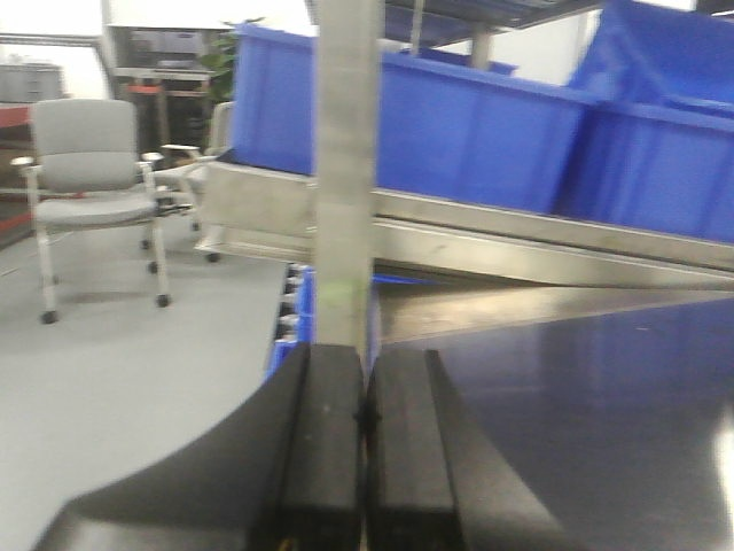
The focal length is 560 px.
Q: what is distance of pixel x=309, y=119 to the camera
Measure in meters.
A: 0.725
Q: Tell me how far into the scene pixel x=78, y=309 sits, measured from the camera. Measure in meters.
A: 2.435
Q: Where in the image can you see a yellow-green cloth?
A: can't see any yellow-green cloth
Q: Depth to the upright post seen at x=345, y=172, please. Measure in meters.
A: 0.586
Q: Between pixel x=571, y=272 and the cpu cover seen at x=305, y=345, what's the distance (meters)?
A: not in this picture
